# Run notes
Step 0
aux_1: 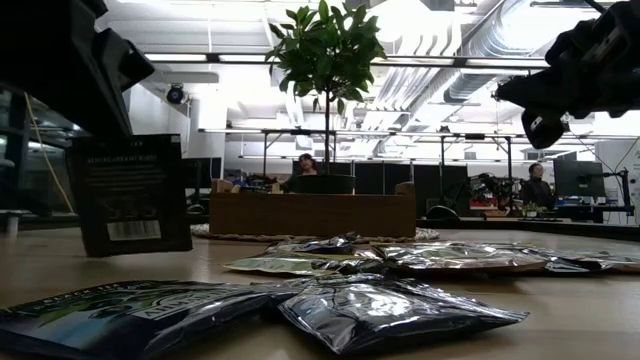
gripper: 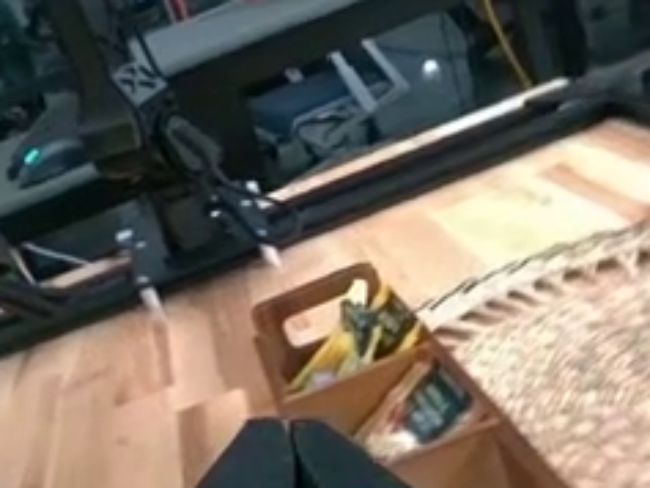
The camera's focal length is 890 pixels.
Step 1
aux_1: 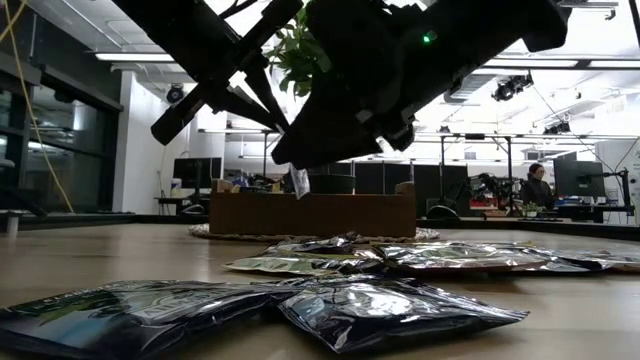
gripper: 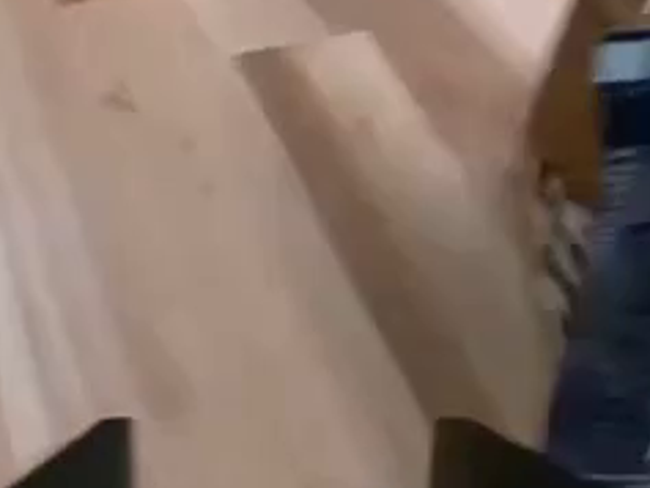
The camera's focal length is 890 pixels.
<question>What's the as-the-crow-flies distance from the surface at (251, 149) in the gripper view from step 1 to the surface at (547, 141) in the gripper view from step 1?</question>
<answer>7.9 centimetres</answer>
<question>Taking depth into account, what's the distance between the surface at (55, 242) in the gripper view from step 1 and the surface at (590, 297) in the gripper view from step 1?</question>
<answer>14.6 centimetres</answer>
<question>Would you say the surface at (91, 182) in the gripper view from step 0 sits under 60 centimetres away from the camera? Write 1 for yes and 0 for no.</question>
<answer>0</answer>
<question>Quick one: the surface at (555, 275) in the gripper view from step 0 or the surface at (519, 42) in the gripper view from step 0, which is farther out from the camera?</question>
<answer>the surface at (519, 42) in the gripper view from step 0</answer>
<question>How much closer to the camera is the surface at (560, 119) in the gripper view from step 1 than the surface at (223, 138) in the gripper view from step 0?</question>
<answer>84.3 centimetres</answer>
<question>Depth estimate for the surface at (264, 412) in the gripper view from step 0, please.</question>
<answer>50.6 centimetres</answer>
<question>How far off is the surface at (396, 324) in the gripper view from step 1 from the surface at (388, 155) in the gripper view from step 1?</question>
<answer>5.8 centimetres</answer>
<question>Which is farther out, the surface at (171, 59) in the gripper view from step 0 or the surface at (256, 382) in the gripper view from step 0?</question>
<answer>the surface at (171, 59) in the gripper view from step 0</answer>
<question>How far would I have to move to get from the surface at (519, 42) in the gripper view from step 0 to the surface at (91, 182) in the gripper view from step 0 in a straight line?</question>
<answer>229.2 centimetres</answer>
